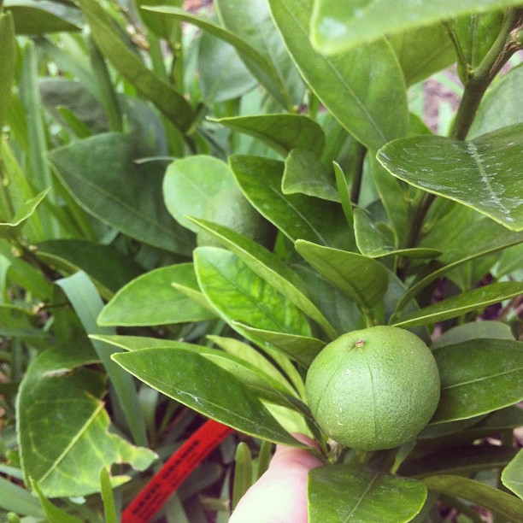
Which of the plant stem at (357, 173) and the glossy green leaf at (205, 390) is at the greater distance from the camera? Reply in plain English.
The plant stem, it's more distant.

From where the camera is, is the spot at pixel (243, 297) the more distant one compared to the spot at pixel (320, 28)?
yes

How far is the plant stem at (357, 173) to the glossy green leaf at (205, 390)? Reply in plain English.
~12.4 centimetres

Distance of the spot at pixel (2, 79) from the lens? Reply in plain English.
33.1 centimetres from the camera.

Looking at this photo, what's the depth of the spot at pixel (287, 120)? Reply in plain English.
It's 31.4 centimetres away.

